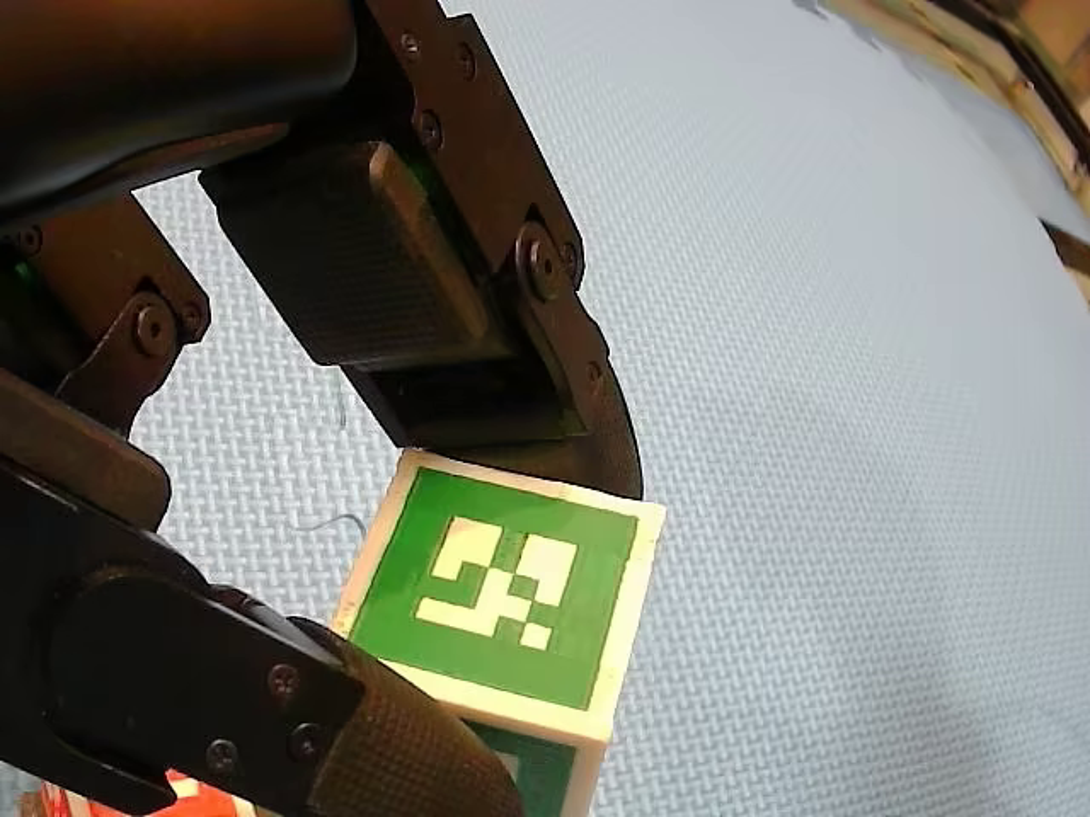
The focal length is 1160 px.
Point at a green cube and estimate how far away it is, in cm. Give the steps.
Location: (498, 586)
Endpoints: (343, 598), (624, 668)
Size in pixels = sqrt((624 - 343)^2 + (668 - 598)^2) = 290 px
True size: about 3.2 cm
Distance = focal length * true size / size in pixels = 1160 * 3.2 / 290 = 12.8 cm
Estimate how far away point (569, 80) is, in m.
0.44
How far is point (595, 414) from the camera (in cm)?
13.8
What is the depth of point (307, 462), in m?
0.28
